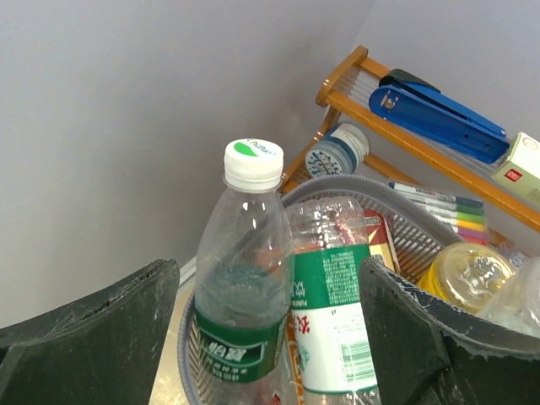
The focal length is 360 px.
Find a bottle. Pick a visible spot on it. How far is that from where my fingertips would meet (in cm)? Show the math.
Where the fingertips would meet: pixel (267, 265), depth ≈ 14.8 cm
Bottle: pixel (244, 259), depth ≈ 22.0 cm
Forward = object depth − fingertip depth = 22.0 − 14.8 = 7.2 cm
Right of the fingertips ≈ -1.7 cm
Down from the fingertips ≈ 0.8 cm
Distance = √(forward² + right² + down²) = √(7.2² + (-1.7)² + 0.8²) = 7.4 cm
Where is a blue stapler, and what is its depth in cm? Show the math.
Position in the image: (407, 101)
Edge pixels: (378, 86), (506, 150)
Size in pixels = √((506 − 378)² + (150 − 86)²) = 143 px
Real size ≈ 15.2 cm
Distance from the camera = focal length × real size ÷ size in pixels = 360 × 15.2 ÷ 143 = 38.3 cm
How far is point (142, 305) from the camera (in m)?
0.11
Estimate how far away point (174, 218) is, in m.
0.48
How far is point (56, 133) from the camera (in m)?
0.25
